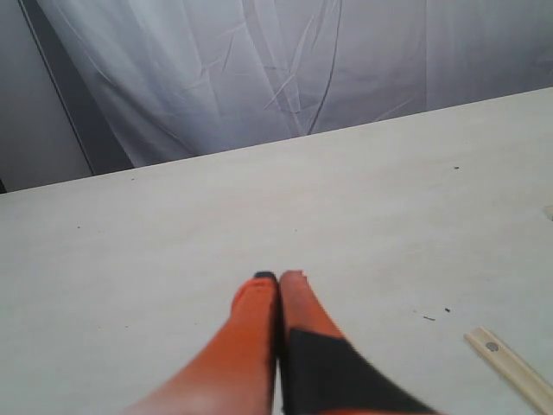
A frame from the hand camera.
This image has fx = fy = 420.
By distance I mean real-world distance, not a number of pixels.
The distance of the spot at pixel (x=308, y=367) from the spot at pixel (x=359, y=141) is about 23.3 in.
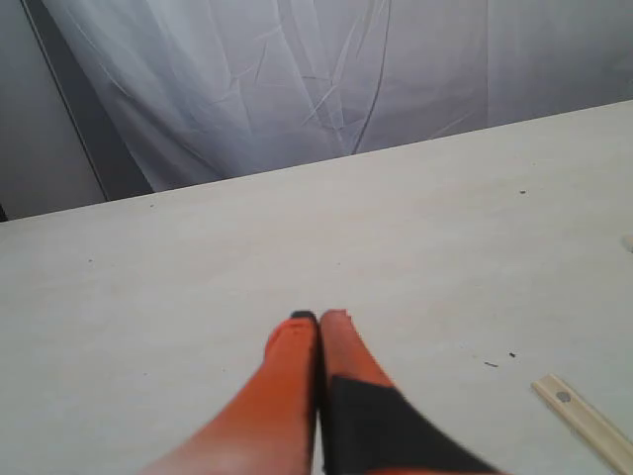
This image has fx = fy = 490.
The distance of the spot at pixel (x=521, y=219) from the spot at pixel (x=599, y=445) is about 9.8 in.
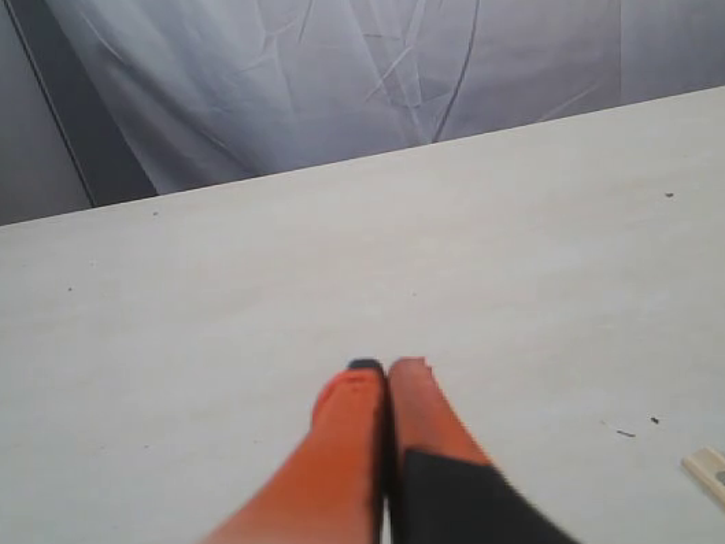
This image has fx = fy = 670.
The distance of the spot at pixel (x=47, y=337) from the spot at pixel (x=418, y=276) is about 10.9 in.
